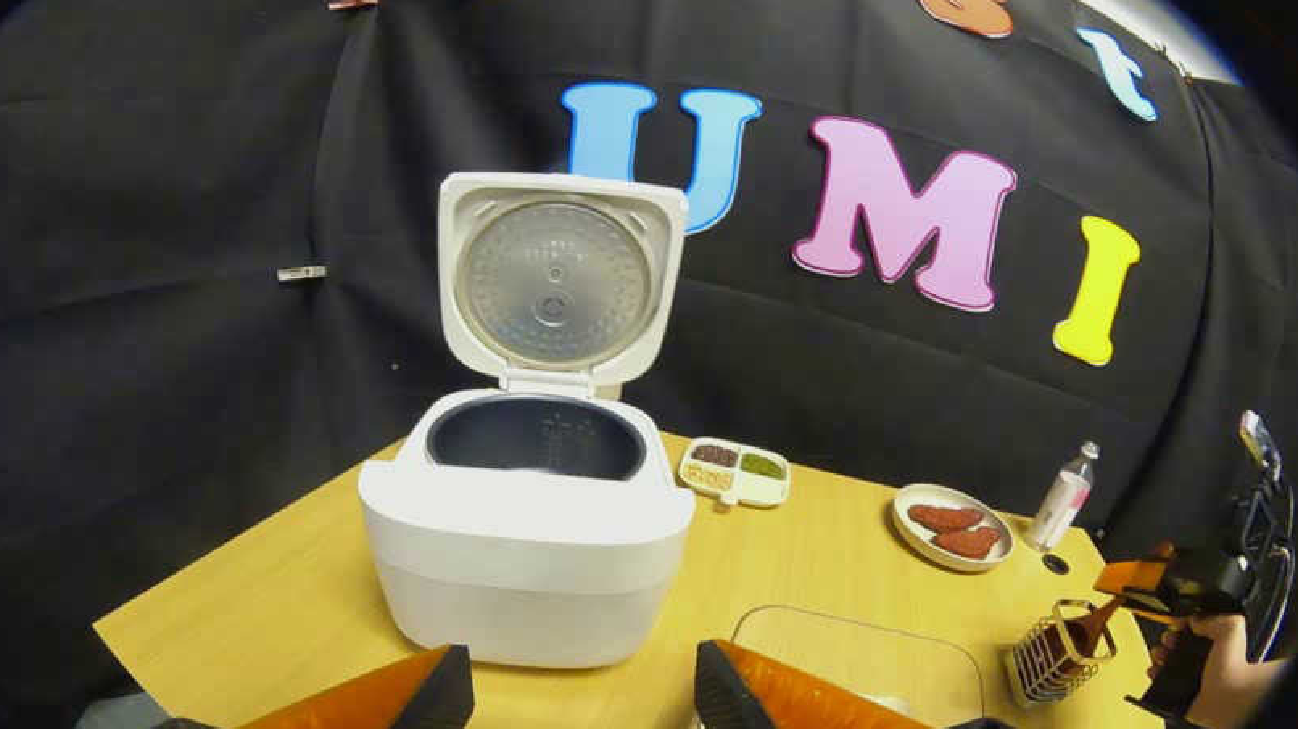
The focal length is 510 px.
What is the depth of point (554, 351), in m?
0.541
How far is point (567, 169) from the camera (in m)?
0.775
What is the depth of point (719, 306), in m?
0.793
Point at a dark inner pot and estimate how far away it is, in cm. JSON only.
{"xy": [520, 430], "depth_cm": 55.5}
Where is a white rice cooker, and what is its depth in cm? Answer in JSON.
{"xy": [529, 507], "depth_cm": 30.7}
